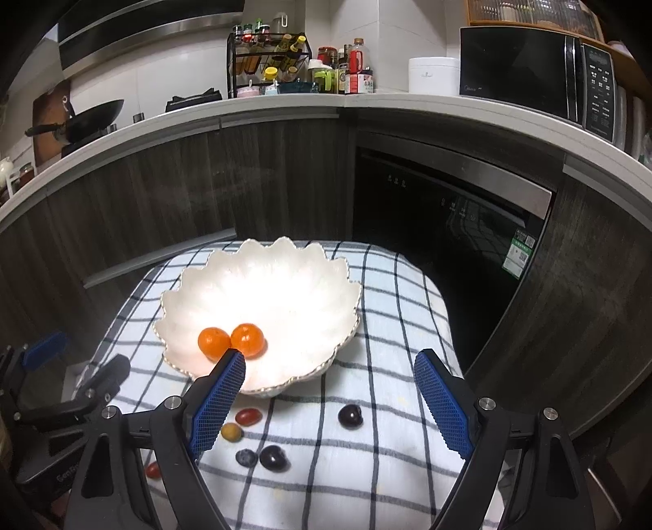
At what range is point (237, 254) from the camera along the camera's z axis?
16.47 inches

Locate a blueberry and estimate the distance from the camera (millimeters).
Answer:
[245,458], 197 millimeters

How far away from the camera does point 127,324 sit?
1.111 feet

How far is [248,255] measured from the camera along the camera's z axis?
1.389 ft

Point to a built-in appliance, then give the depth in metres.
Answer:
[448, 228], 0.511 metres

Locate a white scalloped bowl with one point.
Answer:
(310, 281)

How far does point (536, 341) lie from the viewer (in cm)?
35.1

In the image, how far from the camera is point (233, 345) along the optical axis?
0.296 meters

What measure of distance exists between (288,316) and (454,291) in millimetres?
404

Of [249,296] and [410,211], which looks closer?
[249,296]

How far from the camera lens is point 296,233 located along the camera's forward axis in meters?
0.847

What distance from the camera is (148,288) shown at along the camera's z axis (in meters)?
0.418

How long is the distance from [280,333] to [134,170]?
1.973ft

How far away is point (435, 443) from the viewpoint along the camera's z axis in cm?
21.2

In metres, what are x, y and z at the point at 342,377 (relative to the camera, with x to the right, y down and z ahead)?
(0.016, 0.119, 0.294)

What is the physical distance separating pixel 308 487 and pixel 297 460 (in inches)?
1.31

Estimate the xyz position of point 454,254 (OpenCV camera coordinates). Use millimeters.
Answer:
(281, -59, 519)

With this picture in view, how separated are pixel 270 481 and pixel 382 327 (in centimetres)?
25.6

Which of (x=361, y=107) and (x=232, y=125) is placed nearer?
(x=232, y=125)

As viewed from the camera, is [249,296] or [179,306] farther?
[249,296]
